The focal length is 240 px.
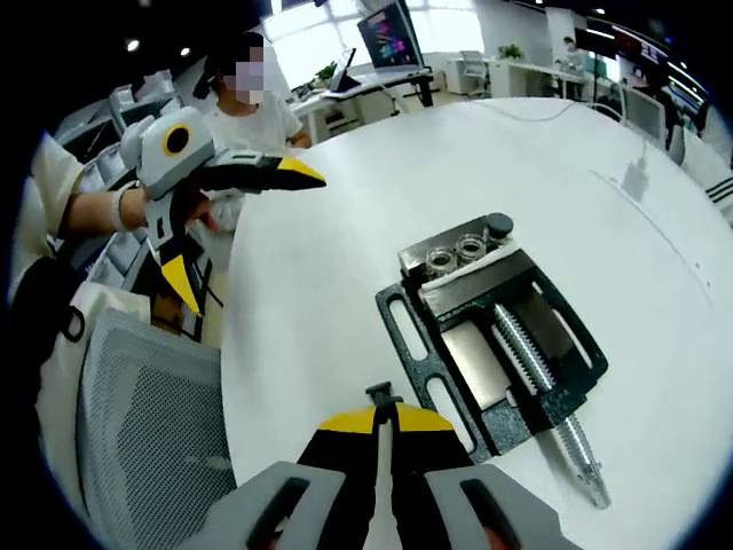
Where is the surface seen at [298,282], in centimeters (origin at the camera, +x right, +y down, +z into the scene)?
(-8.8, -1.0, 24.8)

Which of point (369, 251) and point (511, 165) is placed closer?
point (369, 251)

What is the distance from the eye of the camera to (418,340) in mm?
177

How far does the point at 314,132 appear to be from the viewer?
1.640m

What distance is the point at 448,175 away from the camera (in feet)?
0.958

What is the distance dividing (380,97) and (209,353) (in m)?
3.246

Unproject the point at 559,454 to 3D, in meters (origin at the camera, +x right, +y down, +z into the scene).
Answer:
(0.119, 0.108, 0.101)

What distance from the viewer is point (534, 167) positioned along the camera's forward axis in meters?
0.266

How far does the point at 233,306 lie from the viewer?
25.9cm

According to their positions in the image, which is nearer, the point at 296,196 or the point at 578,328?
the point at 578,328

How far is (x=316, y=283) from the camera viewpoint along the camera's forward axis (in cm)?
24.0

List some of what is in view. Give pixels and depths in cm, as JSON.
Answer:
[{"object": "white table", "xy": [310, 297], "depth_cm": 23.1}]

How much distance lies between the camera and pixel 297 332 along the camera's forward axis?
212 millimetres

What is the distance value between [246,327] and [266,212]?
0.749ft

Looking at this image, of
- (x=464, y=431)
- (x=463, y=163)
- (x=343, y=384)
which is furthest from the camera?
(x=463, y=163)

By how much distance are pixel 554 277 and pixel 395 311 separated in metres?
0.145

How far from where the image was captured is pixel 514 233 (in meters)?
0.211

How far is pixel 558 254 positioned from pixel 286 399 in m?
0.275
